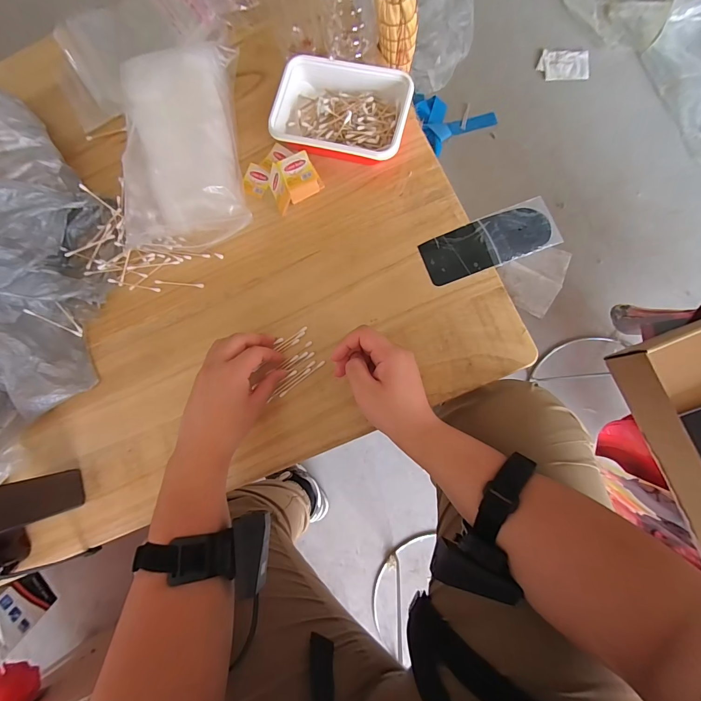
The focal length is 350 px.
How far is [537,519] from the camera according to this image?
0.947 feet

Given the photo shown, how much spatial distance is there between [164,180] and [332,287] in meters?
0.262

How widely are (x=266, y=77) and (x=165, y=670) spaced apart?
701mm

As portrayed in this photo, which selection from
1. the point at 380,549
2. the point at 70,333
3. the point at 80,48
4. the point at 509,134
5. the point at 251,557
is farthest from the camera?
the point at 509,134

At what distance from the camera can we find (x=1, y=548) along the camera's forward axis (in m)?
0.423

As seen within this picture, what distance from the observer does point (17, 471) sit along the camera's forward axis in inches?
18.49

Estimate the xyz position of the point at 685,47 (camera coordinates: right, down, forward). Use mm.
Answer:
(960, -868, 999)

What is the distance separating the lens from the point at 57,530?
0.457 metres

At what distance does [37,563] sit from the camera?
1.468 feet

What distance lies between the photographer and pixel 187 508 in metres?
0.321

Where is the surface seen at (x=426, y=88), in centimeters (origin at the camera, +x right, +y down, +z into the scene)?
(22.6, -78.2, 104.1)

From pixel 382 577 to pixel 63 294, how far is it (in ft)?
2.943

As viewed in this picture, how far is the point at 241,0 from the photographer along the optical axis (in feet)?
1.701

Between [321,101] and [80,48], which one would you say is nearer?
[321,101]

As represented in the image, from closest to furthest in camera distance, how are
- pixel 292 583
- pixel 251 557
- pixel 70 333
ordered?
pixel 251 557, pixel 292 583, pixel 70 333

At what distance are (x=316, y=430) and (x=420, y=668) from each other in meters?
0.266

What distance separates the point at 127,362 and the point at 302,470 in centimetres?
49.6

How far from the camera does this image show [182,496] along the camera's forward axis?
1.060 ft

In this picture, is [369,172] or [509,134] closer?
[369,172]

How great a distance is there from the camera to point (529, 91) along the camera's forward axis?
1.018 m

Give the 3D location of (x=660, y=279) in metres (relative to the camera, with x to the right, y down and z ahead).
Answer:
(0.754, -0.173, 0.848)

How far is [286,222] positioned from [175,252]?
6.08 inches

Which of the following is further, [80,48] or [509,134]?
[509,134]
